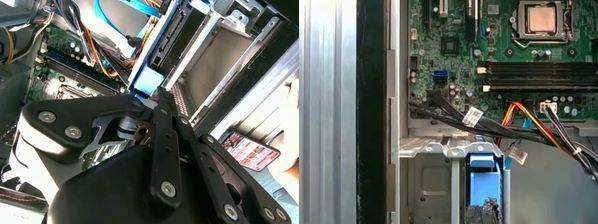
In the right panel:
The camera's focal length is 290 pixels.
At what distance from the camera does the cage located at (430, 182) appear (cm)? Its depth is about 35.4 cm.
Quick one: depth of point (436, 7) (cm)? That's 32.6 cm.
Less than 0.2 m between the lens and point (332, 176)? No
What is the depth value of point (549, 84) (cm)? I'd estimate 32.4 cm.
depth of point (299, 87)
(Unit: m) 0.364 m, roughly.
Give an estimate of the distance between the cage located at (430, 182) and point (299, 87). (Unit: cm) Estimated: 20.3 cm.
